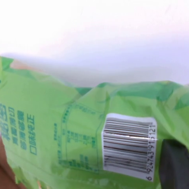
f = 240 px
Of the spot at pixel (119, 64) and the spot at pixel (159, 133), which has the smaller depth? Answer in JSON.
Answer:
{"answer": "spot at pixel (159, 133)"}
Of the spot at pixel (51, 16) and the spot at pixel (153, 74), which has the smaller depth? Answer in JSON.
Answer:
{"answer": "spot at pixel (51, 16)"}
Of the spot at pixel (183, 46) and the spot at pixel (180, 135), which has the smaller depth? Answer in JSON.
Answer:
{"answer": "spot at pixel (180, 135)"}
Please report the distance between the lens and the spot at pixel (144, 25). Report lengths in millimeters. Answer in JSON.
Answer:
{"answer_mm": 262}
